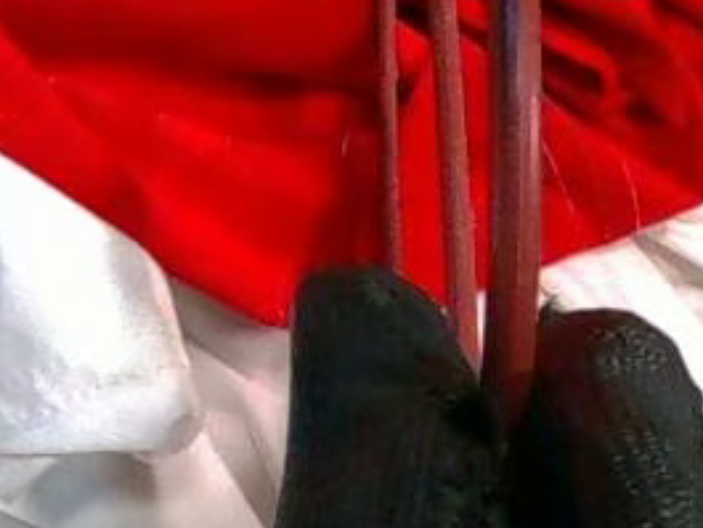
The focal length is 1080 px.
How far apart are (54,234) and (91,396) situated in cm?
2.5

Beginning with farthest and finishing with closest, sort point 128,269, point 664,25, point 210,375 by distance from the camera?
point 664,25 > point 210,375 > point 128,269

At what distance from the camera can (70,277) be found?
0.161 m

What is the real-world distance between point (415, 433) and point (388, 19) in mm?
156

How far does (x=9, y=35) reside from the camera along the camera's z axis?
18.6 cm

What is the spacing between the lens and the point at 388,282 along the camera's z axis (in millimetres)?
91

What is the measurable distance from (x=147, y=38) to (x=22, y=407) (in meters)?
0.072

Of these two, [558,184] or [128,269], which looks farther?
[558,184]

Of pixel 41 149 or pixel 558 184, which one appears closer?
pixel 41 149

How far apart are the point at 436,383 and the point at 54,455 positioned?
0.320ft

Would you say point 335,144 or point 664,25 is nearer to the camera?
point 335,144

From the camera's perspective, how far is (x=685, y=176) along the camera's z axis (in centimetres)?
25.9

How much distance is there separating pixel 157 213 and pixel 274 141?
0.037 m

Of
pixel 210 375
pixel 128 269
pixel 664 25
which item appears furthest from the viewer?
pixel 664 25

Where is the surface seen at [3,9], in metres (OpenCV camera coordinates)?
(-0.057, -0.042, 0.184)

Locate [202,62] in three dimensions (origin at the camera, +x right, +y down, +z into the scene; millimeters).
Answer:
(-28, -38, 205)

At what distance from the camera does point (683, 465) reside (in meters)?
0.070

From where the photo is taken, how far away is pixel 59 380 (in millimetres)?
158

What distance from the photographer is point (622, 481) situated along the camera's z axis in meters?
0.067

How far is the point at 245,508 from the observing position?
0.216 m

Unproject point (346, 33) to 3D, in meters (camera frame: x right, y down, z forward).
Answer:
(-0.001, -0.046, 0.215)

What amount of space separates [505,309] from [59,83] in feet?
0.413

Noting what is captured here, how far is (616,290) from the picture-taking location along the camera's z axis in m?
0.257
